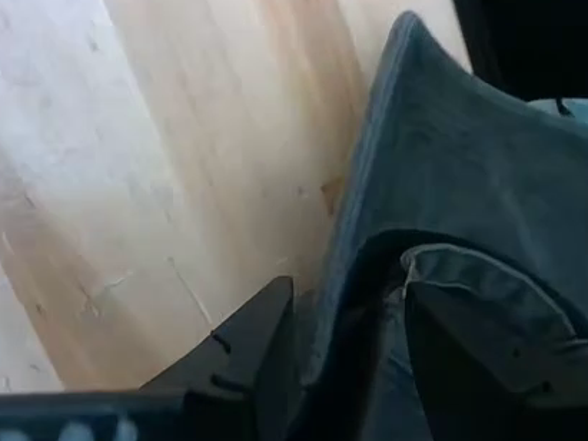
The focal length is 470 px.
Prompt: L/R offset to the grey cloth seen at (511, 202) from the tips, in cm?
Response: 6.6 centimetres right

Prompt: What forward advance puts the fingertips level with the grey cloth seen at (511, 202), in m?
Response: 0.074 metres

